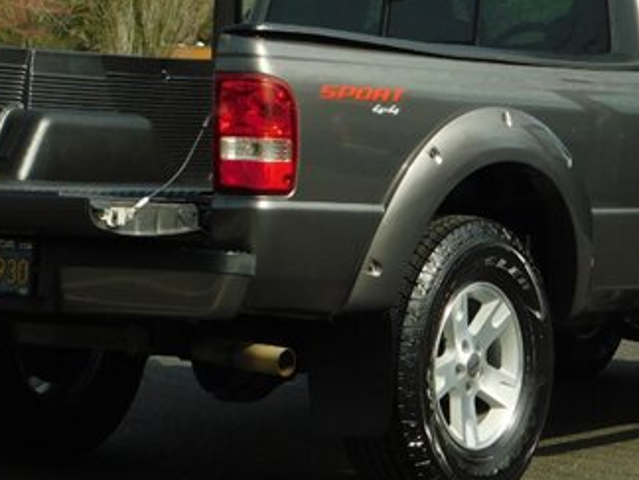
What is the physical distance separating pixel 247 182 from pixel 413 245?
67 cm

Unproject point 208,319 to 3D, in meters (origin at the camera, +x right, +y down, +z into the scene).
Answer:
(-0.31, 0.22, 5.53)

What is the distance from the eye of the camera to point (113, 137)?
703cm

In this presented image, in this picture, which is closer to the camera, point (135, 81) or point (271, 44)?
point (271, 44)

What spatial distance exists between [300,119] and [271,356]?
0.72 meters

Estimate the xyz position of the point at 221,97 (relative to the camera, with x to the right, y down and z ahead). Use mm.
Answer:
(-272, -395, 5428)

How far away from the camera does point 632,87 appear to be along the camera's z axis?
22.3ft

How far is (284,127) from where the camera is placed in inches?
215

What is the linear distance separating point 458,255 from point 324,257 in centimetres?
60

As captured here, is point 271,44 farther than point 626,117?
No

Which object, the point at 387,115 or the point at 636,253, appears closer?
the point at 387,115

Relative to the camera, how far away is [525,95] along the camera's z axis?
634cm

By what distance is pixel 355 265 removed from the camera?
18.7 feet

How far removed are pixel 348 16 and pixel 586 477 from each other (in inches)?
76.9

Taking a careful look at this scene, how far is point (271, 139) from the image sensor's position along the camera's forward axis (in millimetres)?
5438

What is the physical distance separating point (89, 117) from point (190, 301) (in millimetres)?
1750

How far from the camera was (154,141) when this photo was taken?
719cm

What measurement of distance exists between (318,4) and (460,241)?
1.81m

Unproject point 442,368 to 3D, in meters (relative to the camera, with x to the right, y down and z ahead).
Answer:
(0.38, 0.39, 6.05)

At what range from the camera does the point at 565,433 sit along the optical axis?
7800 mm

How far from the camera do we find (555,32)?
6.99 meters
